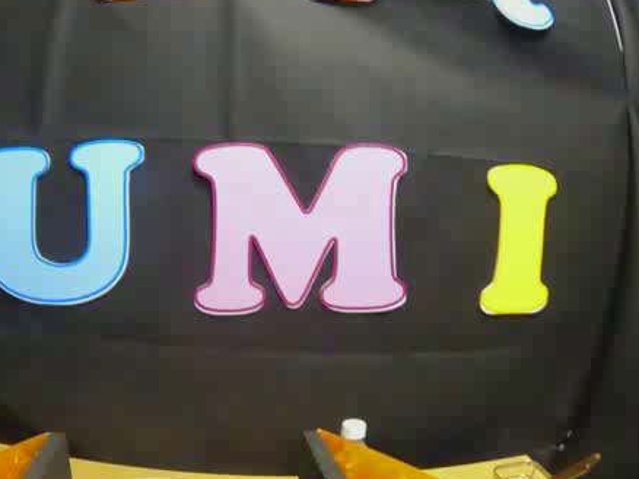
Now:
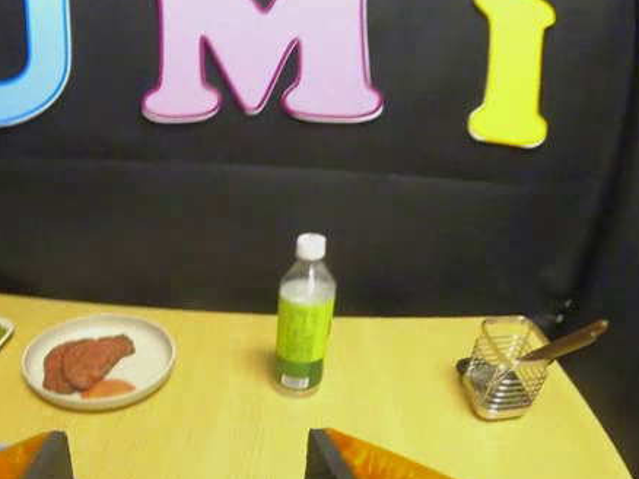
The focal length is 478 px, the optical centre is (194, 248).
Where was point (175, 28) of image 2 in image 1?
[227, 227]
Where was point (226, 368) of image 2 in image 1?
out of view
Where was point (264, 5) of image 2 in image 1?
[307, 205]
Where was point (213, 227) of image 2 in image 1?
[254, 402]
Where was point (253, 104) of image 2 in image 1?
[294, 299]
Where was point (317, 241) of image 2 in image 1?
[358, 425]
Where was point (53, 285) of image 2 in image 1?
[99, 448]
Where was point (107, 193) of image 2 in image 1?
[156, 370]
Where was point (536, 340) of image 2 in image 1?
[540, 476]
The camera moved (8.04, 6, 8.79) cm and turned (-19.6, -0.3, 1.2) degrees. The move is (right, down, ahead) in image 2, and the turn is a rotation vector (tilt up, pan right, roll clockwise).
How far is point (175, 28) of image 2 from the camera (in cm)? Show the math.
In image 1: (227, 227)
Lens distortion: too large to triangulate
Depth ≈ 62.6 cm
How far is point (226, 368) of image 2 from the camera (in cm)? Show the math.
In image 1: out of view, so can't triangulate
Depth ≈ 60.3 cm
